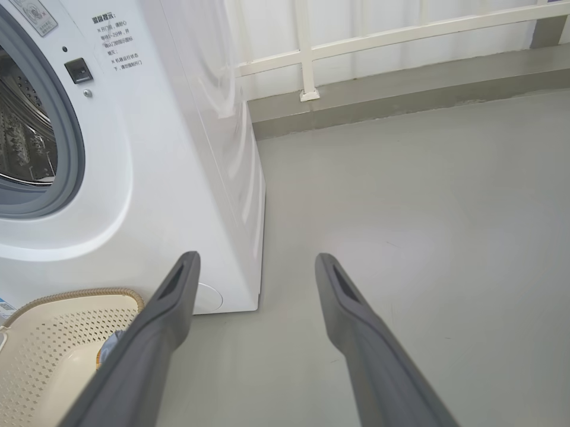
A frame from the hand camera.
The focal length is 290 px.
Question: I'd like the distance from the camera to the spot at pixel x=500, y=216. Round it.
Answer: The depth of the spot at pixel x=500, y=216 is 64 centimeters.

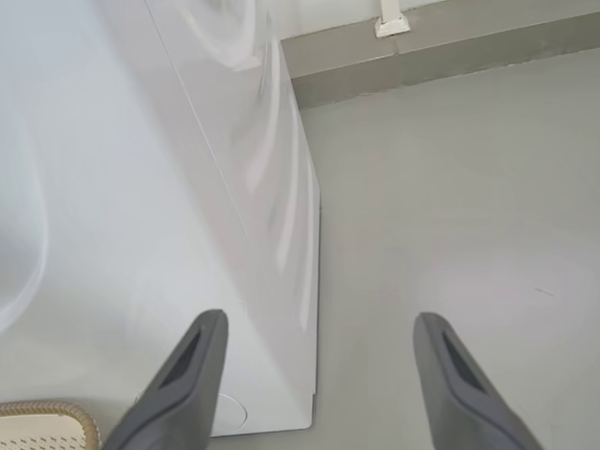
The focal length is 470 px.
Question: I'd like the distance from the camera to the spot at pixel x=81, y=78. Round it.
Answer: The depth of the spot at pixel x=81, y=78 is 23 centimeters.

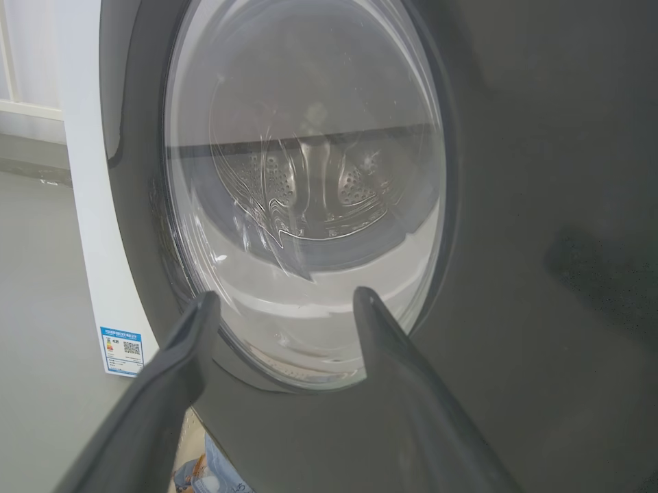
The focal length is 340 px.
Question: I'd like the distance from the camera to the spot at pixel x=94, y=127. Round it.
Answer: The depth of the spot at pixel x=94, y=127 is 35 centimeters.

